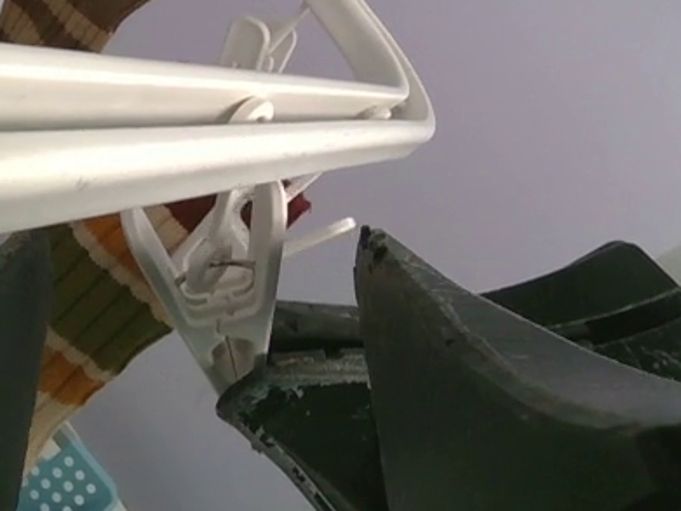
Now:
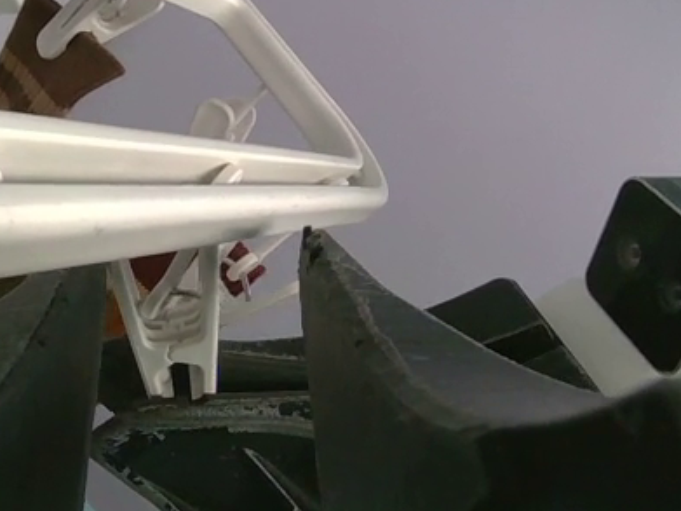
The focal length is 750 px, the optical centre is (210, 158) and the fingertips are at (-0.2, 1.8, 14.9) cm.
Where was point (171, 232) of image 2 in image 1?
[178, 183]
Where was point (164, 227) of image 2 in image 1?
[168, 177]
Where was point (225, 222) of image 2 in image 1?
[245, 167]
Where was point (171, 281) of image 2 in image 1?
[210, 244]
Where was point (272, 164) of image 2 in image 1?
[303, 97]
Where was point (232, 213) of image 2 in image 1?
[253, 157]
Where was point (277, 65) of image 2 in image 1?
out of view
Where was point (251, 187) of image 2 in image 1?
[277, 125]
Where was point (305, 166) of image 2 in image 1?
[342, 97]
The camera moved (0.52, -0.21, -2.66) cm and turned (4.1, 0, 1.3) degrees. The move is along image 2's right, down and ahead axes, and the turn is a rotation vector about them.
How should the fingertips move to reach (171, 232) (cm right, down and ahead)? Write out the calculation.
In image 1: (178, 183)
Lens distortion: small
Corrected for the turn = (178, 183) rotated by (-4.1, 0, -1.3) degrees = (179, 238)
Parallax in x = 179 - 171 = 8 px, too small to triangulate
Depth by eye ≈ 13.5 cm
Right of the camera = (x - centre x) · depth / focal length = (171 - 210) · 13.5 / 750 = -0.7 cm
Down from the camera = (y - centre y) · depth / focal length = (232 - 158) · 13.5 / 750 = 1.3 cm
From the fingertips = (right, down, depth) - fingertips = (-0.7, 1.3, 13.5) - (-0.2, 1.8, 14.9) = (-0.5, -0.5, -1.4) cm
Between the fingers? maybe
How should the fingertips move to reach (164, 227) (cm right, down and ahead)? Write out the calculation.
In image 1: (168, 177)
Lens distortion: small
Corrected for the turn = (168, 177) rotated by (-4.1, 0, -1.3) degrees = (169, 232)
Parallax in x = 169 - 164 = 5 px, too small to triangulate
Depth by eye ≈ 13.1 cm
Right of the camera = (x - centre x) · depth / focal length = (164 - 210) · 13.1 / 750 = -0.8 cm
Down from the camera = (y - centre y) · depth / focal length = (227 - 158) · 13.1 / 750 = 1.2 cm
From the fingertips = (right, down, depth) - fingertips = (-0.8, 1.2, 13.1) - (-0.2, 1.8, 14.9) = (-0.6, -0.6, -1.8) cm
Between the fingers? maybe
